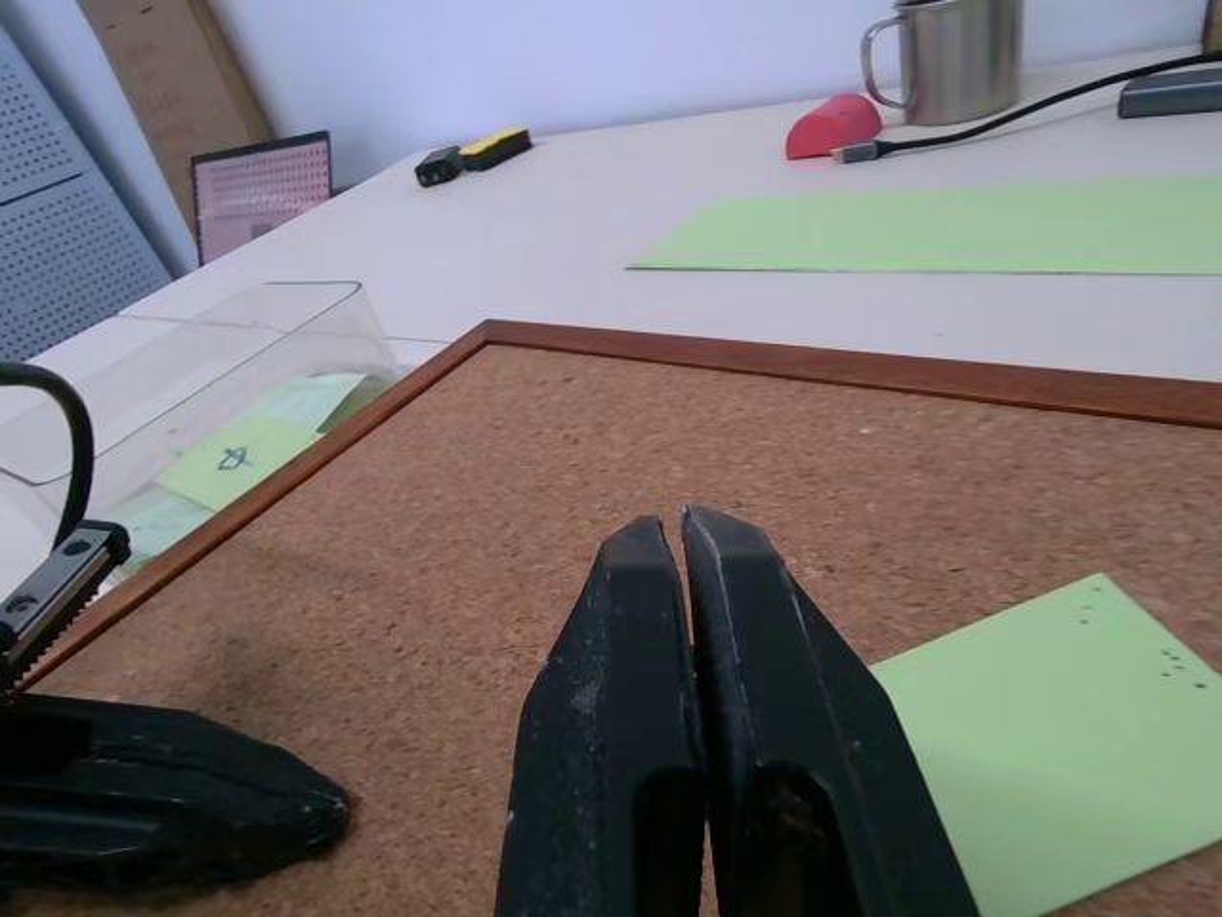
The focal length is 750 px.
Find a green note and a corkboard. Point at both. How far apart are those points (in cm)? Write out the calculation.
Green note: at (1062, 721), depth ≈ 13.5 cm
Corkboard: at (371, 625), depth ≈ 20.7 cm
Offset in the image plane ≈ 14.8 cm
Depth offset = 20.7 - 13.5 = 7.2 cm
Straight-line distance = sqrt(offset in the image plane^2 + depth offset^2) = sqrt(14.8^2 + 7.2^2) = 16.5 cm
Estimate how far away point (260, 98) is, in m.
1.106
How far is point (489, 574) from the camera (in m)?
0.212
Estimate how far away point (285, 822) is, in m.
0.150
